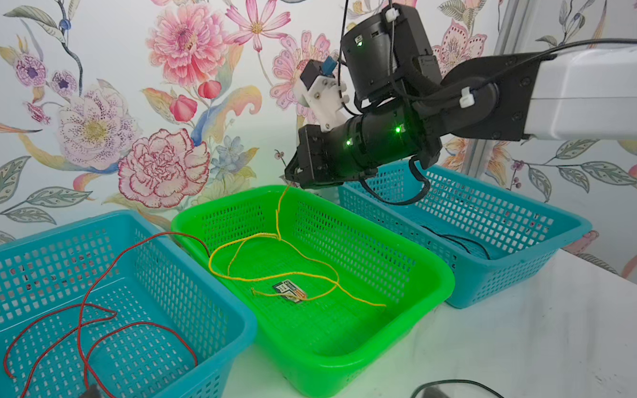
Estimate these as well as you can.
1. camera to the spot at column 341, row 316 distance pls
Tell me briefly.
About 18.2 inches.
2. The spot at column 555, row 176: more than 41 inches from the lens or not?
No.
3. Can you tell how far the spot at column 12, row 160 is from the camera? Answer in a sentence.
I'd say 15.8 inches.
